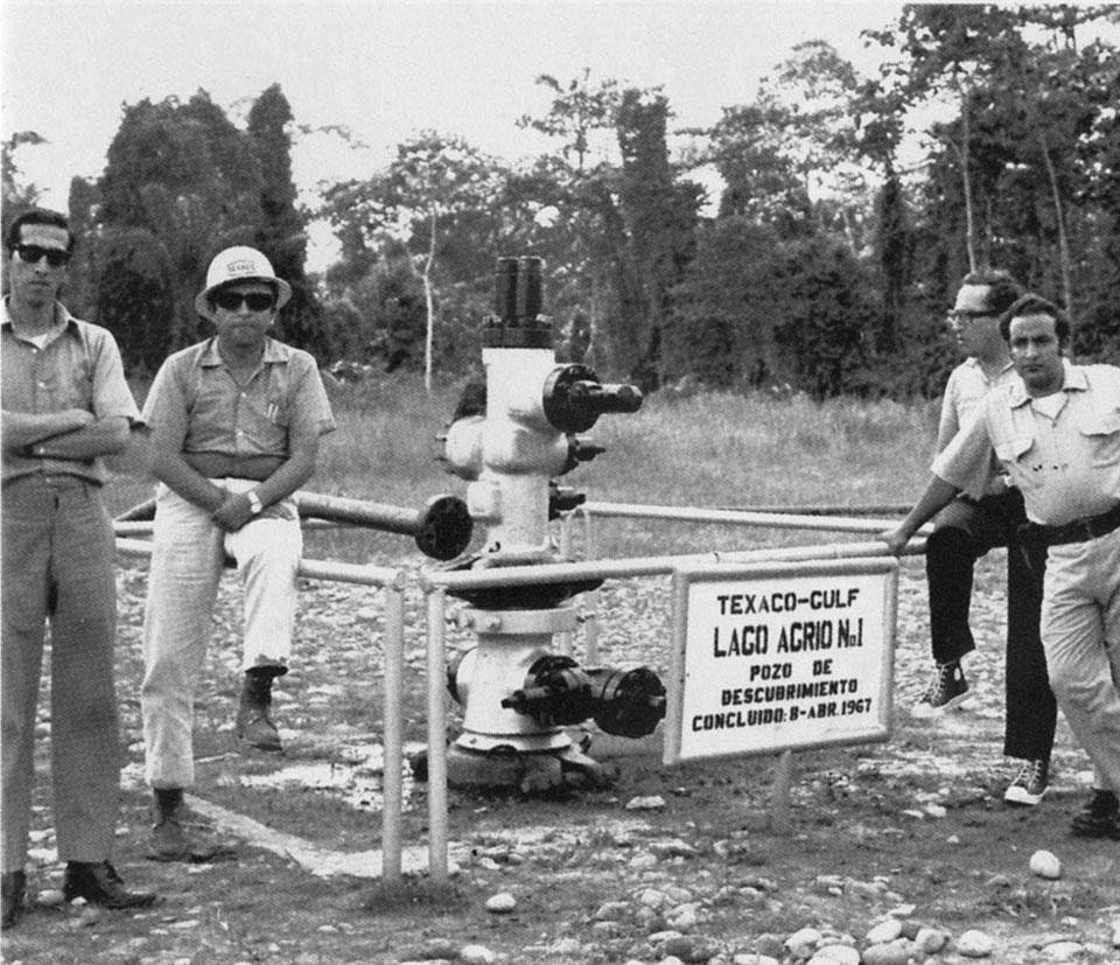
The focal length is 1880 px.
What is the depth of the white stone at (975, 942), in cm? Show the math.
Endpoints: (955, 944), (994, 944)
True span ≈ 10.3 cm
Span in pixels = 994 - 955 = 39 px
Distance = focal length × true span / span in pixels = 1880 × 10.3 / 39 = 496.5 cm
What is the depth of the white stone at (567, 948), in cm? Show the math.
Endpoints: (550, 947), (581, 951)
True span ≈ 8.1 cm
Span in pixels = √((581 - 550)² + (951 - 947)²) = 31 px
Distance = focal length × true span / span in pixels = 1880 × 8.1 / 31 = 491.2 cm
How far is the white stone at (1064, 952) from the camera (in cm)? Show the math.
Endpoints: (1039, 952), (1083, 950)
True span ≈ 11.4 cm
Span in pixels = √((1083 - 1039)² + (952 - 950)²) = 44 px
Distance = focal length × true span / span in pixels = 1880 × 11.4 / 44 = 487.1 cm
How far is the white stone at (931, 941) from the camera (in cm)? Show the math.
Endpoints: (913, 941), (948, 941)
True span ≈ 9.1 cm
Span in pixels = 948 - 913 = 35 px
Distance = focal length × true span / span in pixels = 1880 × 9.1 / 35 = 488.8 cm
